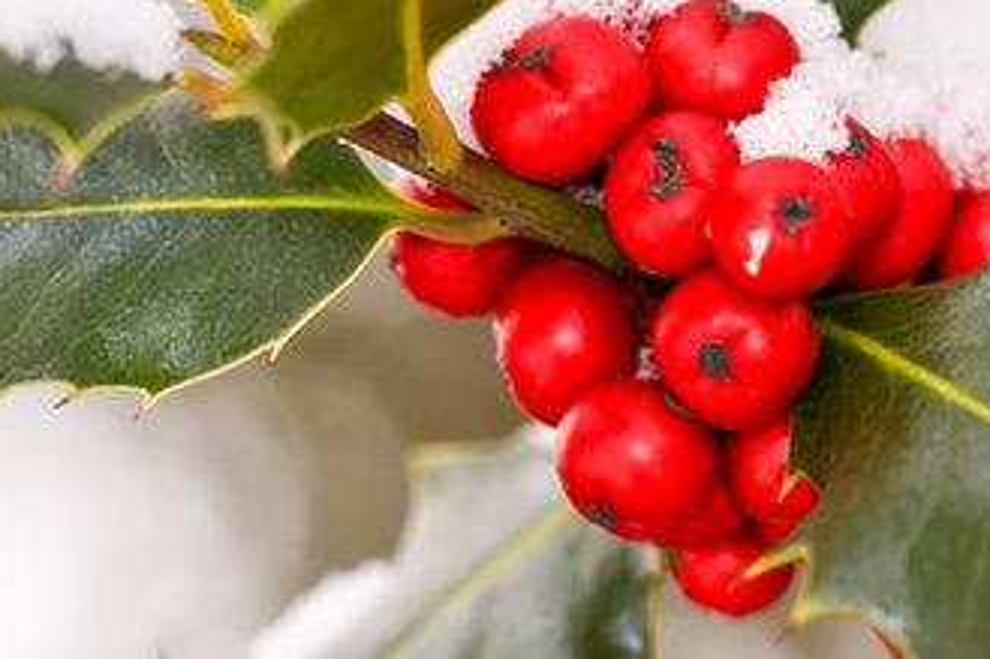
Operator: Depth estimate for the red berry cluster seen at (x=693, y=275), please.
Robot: 0.172 meters, roughly.
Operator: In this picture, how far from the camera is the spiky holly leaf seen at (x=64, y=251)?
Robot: That's 0.176 meters.
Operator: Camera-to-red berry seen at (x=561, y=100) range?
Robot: The camera is 0.168 meters from the red berry seen at (x=561, y=100).
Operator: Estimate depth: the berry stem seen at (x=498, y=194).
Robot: 0.171 meters from the camera.
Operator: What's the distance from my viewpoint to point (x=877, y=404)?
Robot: Roughly 0.169 meters from the viewpoint.
